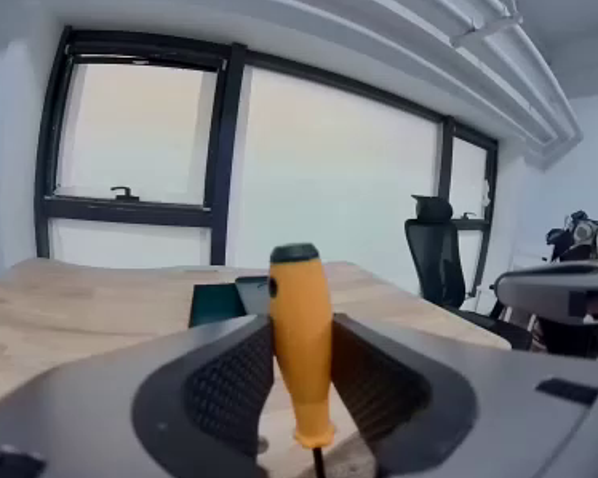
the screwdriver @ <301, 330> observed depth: 107 mm
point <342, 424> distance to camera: 315 mm
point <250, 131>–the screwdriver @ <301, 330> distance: 1224 mm
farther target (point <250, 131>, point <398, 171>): point <398, 171>
